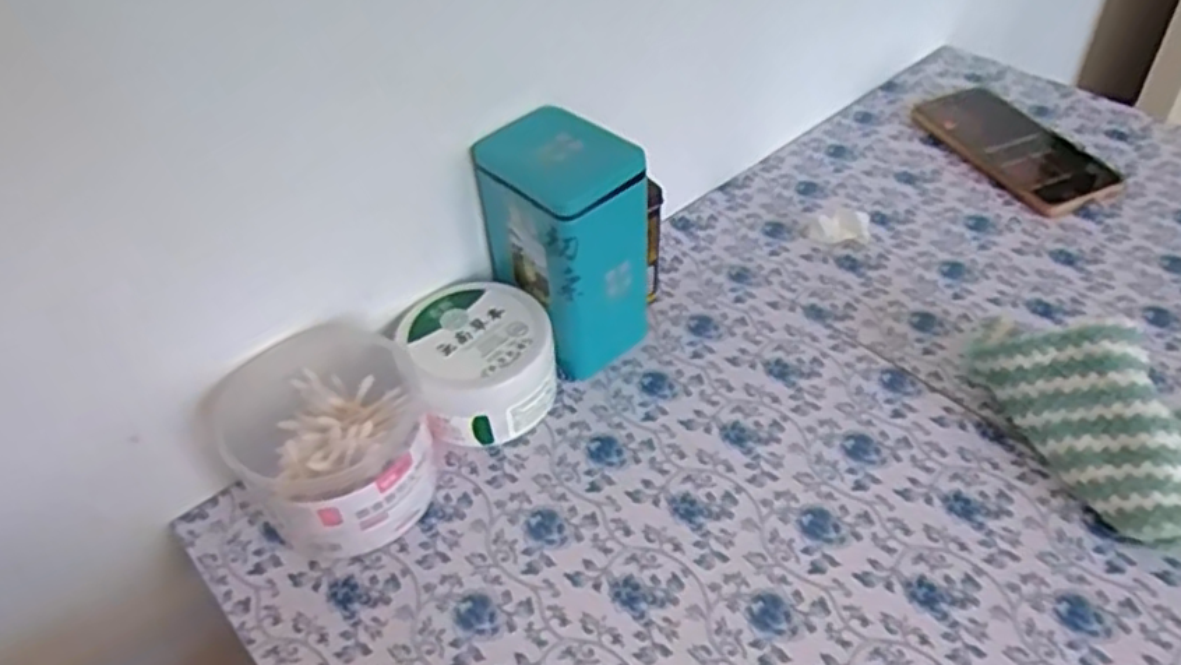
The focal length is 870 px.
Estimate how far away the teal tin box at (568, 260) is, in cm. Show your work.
Edge pixels: (544, 106), (593, 375)
Actual size across the line of sight: about 16.9 cm
Apparent size = sqrt((593 - 544)^2 + (375 - 106)^2) = 273 px
Depth = focal length * actual size / apparent size = 870 * 16.9 / 273 = 53.9 cm
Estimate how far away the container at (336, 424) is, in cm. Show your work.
Edge pixels: (334, 321), (334, 558)
Actual size across the line of sight: about 13.1 cm
Apparent size = 558 - 321 = 237 px
Depth = focal length * actual size / apparent size = 870 * 13.1 / 237 = 48.1 cm
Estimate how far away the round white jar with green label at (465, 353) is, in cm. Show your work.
Edge pixels: (478, 280), (478, 447)
Actual size across the line of sight: about 10.2 cm
Apparent size = 447 - 280 = 167 px
Depth = focal length * actual size / apparent size = 870 * 10.2 / 167 = 53.1 cm
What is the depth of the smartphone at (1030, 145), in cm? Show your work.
Edge pixels: (929, 98), (1093, 201)
Actual size across the line of sight: about 15.5 cm
Apparent size = sqrt((1093 - 929)^2 + (201 - 98)^2) = 194 px
Depth = focal length * actual size / apparent size = 870 * 15.5 / 194 = 69.5 cm
